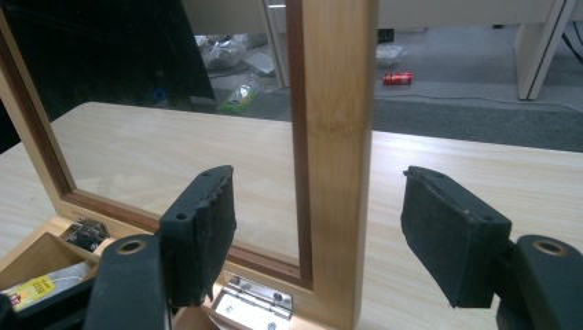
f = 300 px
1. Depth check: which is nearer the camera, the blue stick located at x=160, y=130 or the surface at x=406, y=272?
There isn't a blue stick in this view.
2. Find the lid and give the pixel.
x=333, y=136
